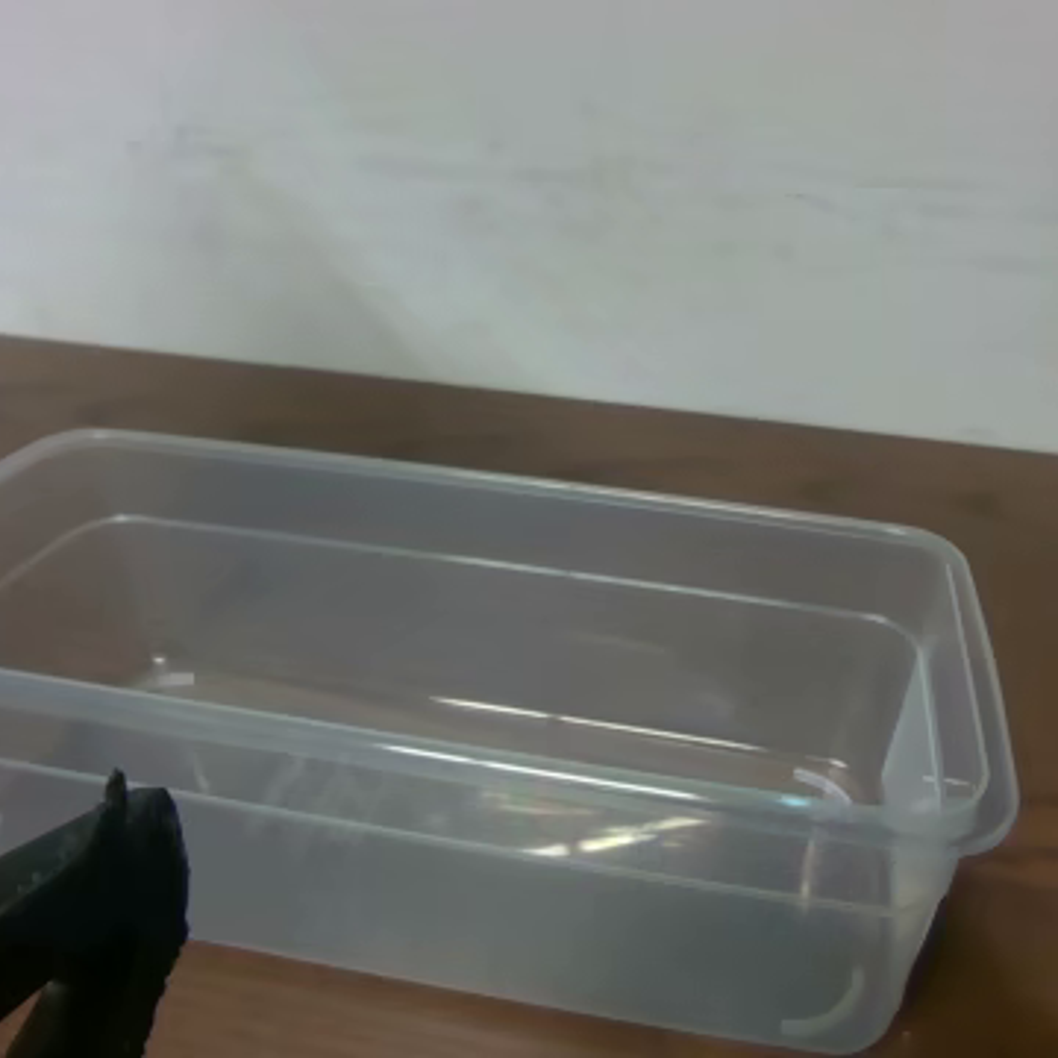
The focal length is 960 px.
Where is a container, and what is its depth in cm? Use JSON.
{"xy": [568, 736], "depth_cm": 35.4}
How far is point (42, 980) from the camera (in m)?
0.075
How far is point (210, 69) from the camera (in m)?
0.571
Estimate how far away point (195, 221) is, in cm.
62.0
